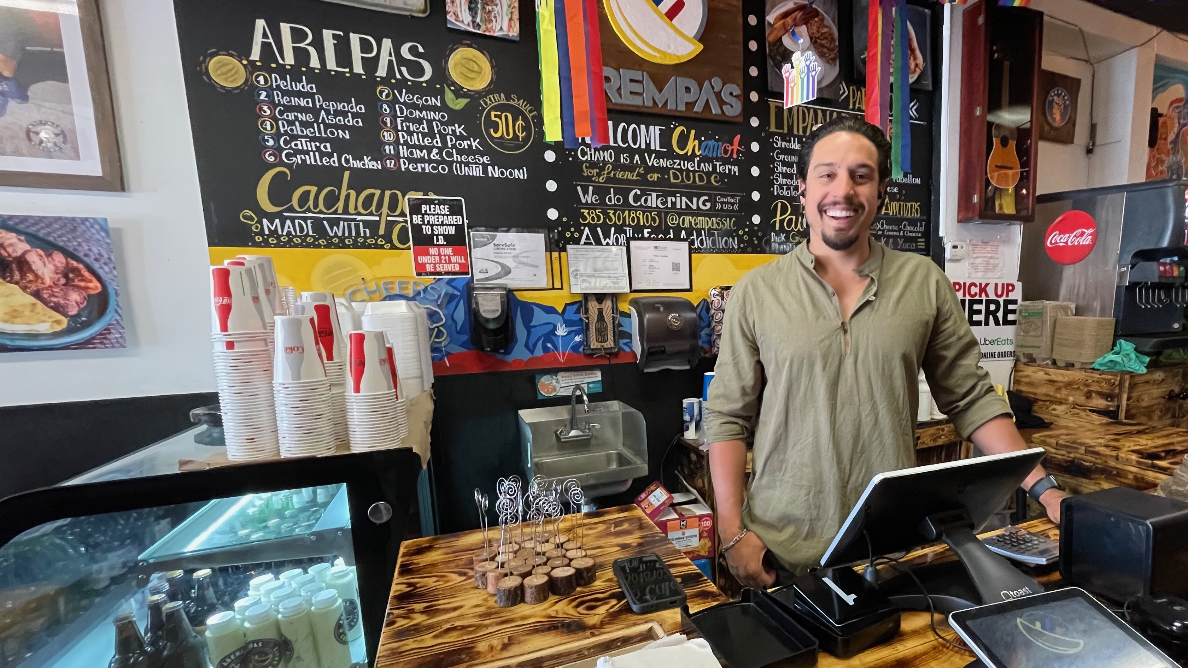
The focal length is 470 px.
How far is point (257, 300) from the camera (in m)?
1.035
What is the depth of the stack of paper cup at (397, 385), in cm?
117.5
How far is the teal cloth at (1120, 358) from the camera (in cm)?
264.3
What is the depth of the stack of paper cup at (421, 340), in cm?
189.6
